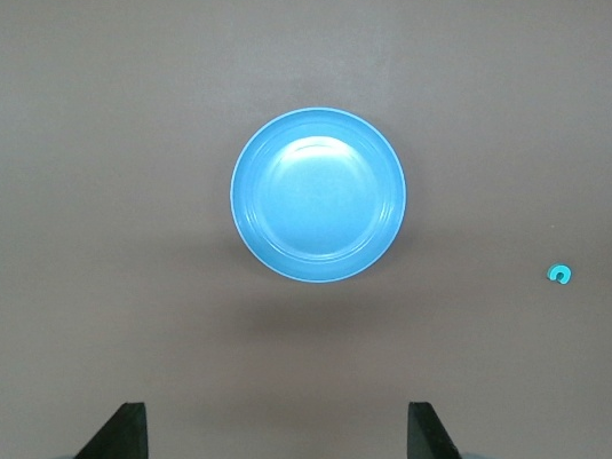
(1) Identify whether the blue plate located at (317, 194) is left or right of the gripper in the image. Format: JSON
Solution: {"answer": "right"}
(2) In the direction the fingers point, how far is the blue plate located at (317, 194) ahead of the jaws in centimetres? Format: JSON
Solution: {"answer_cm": 36.4}
